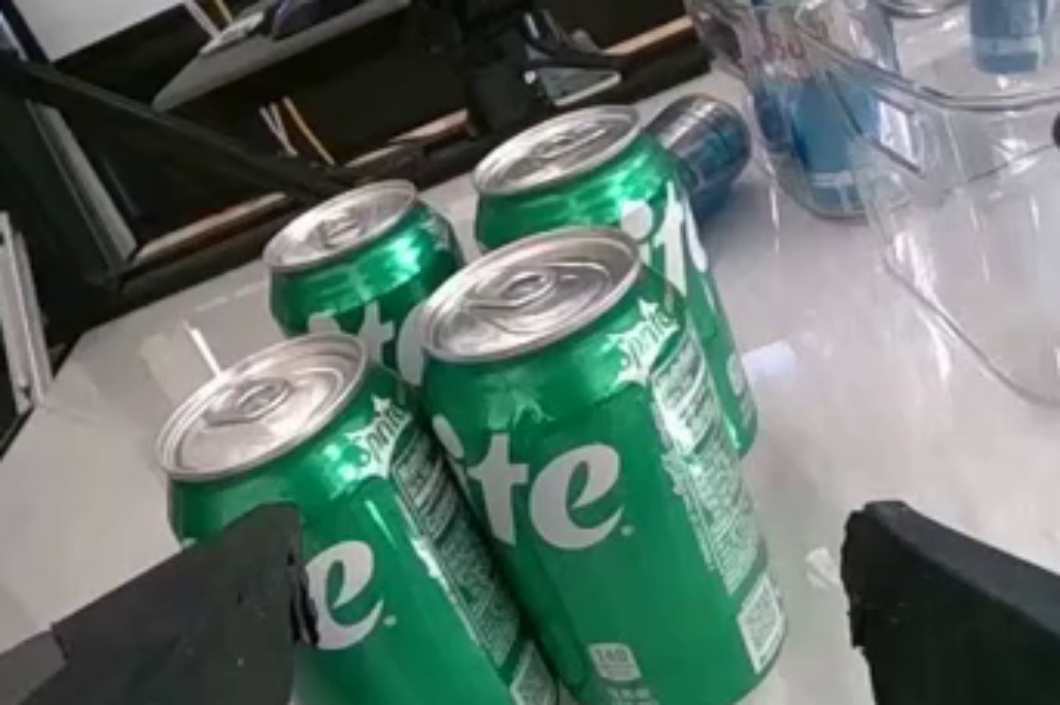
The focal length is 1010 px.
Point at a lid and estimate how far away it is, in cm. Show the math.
Location: (267, 403)
Edges: (164, 468), (360, 345)
Apparent span = √((360 - 164)² + (468 - 345)²) = 231 px
Physical span ≈ 5.2 cm
Depth = focal length × physical span / apparent span = 1010 × 5.2 / 231 = 22.7 cm
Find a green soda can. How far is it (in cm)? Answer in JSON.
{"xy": [424, 678], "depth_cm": 23.5}
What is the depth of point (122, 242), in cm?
87.2
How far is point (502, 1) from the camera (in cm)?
66.2
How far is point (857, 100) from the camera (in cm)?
41.0
